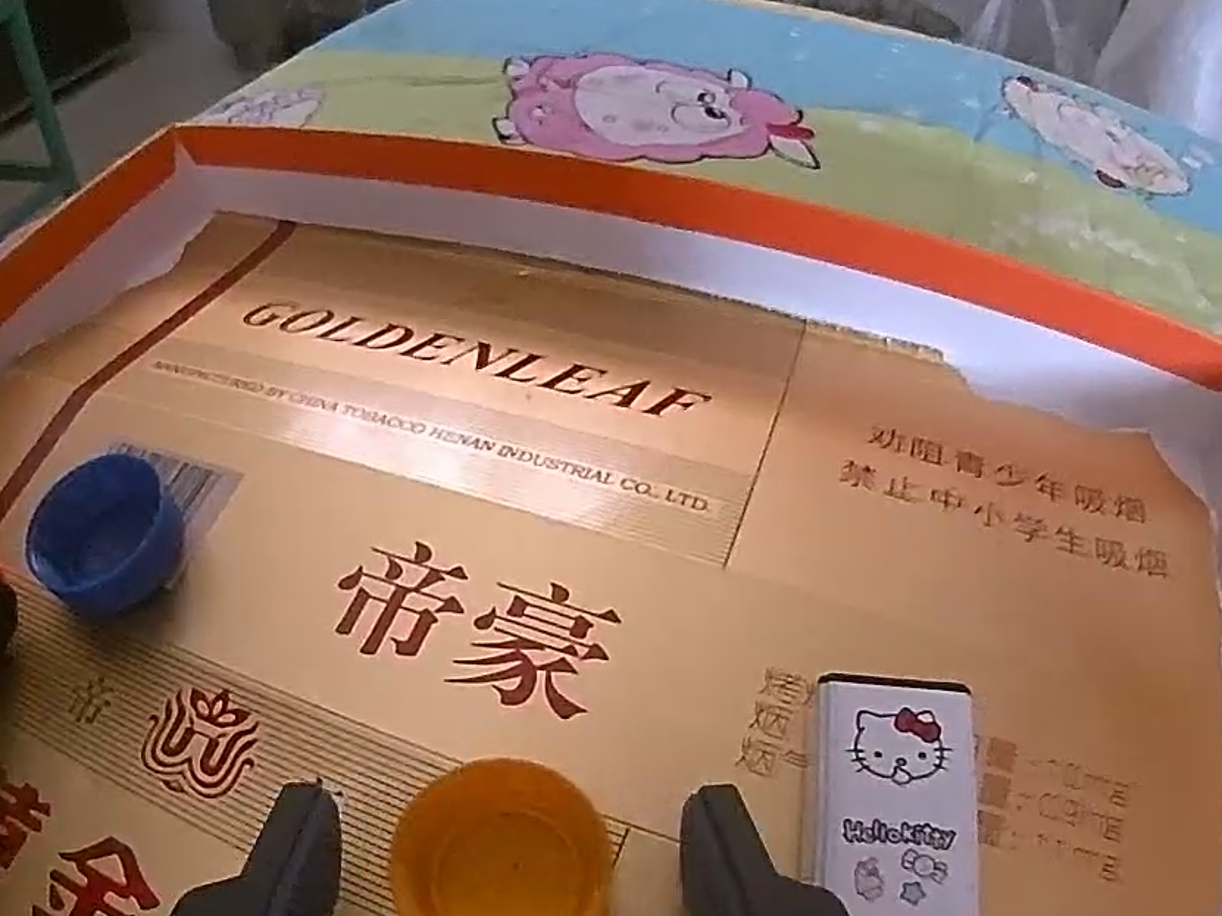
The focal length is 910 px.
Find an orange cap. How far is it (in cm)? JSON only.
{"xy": [502, 863], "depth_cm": 12.3}
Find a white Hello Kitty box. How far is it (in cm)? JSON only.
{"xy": [896, 816], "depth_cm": 11.5}
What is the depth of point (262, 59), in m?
1.77
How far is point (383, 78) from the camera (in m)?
0.33
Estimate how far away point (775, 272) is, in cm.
19.7
